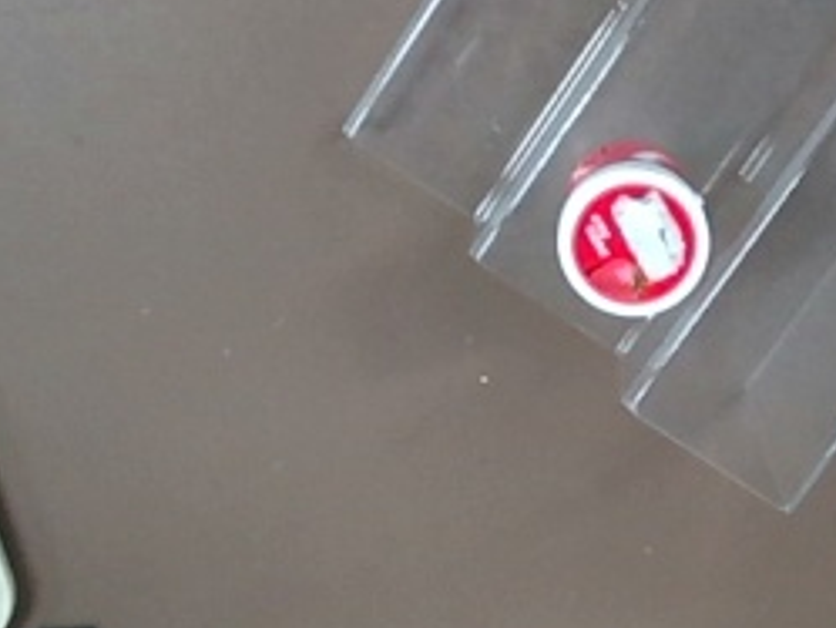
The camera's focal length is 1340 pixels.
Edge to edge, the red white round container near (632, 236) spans 1.9 inches.
